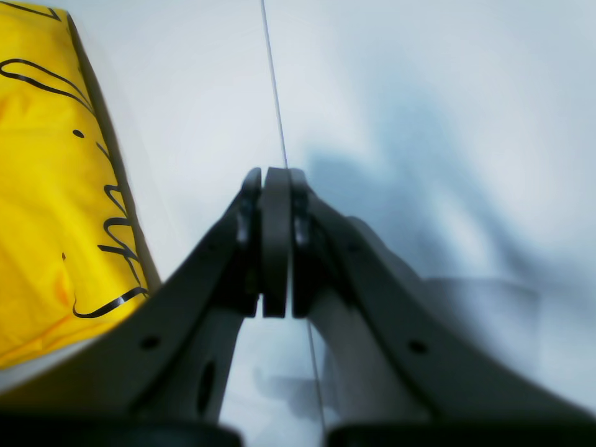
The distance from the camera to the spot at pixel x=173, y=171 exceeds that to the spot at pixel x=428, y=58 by 0.054 meters.
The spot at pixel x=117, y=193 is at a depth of 0.211 meters.
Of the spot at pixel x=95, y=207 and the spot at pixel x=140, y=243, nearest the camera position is the spot at pixel x=95, y=207.
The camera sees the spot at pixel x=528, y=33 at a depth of 0.148 meters.
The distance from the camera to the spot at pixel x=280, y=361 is 0.196 meters.
